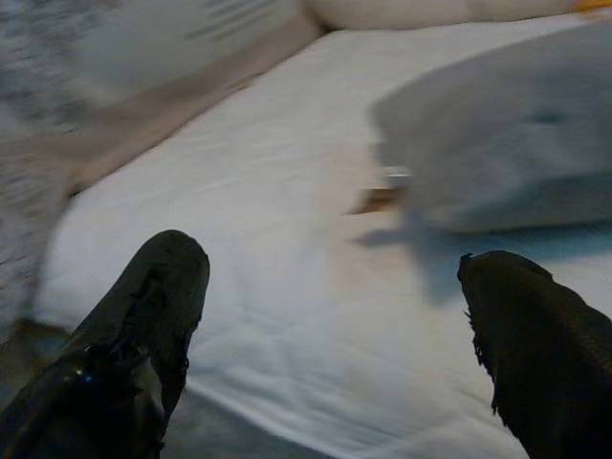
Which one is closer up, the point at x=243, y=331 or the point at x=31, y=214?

point at x=243, y=331

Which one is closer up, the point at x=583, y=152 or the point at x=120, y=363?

point at x=120, y=363

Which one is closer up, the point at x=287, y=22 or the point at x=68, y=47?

point at x=68, y=47

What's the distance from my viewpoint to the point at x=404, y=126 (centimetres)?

32.9

